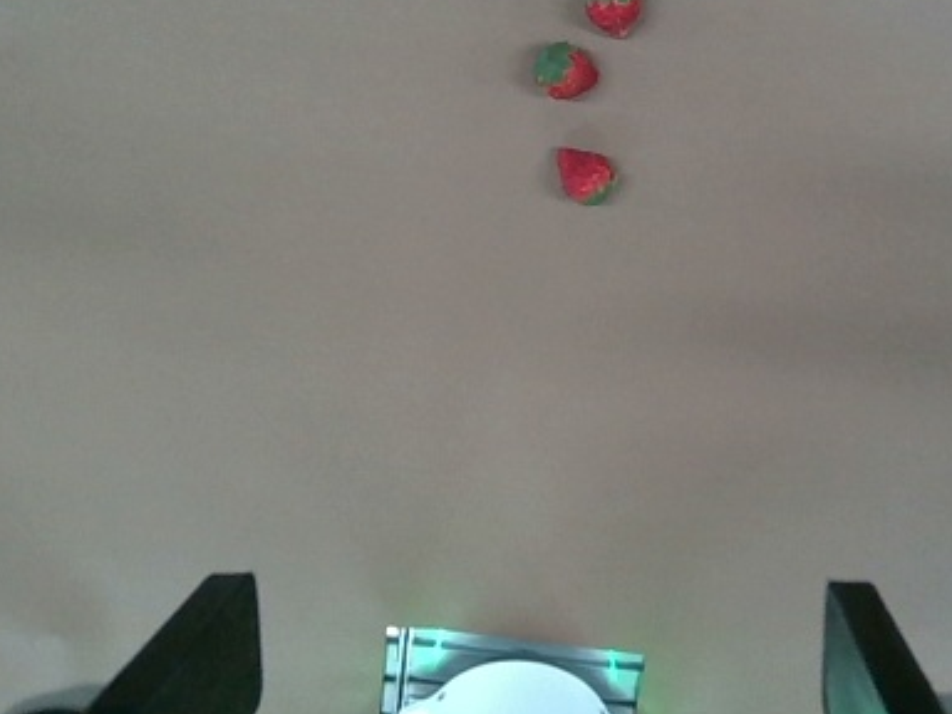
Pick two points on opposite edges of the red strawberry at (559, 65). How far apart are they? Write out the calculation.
Actual size ≈ 3.5 cm
Endpoints: (542, 49), (585, 91)
Size in pixels = sqrt((585 - 542)^2 + (91 - 49)^2) = 60 px
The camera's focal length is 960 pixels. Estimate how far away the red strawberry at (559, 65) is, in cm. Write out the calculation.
Depth = focal length * actual size / size in pixels = 960 * 3.5 / 60 = 56.0 cm
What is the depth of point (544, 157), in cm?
58.8
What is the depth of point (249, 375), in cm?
63.8
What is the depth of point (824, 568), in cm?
70.3
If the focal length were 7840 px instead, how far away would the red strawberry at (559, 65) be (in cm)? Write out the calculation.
Depth = focal length * actual size / size in pixels = 7840 * 3.5 / 60 = 457.3 cm
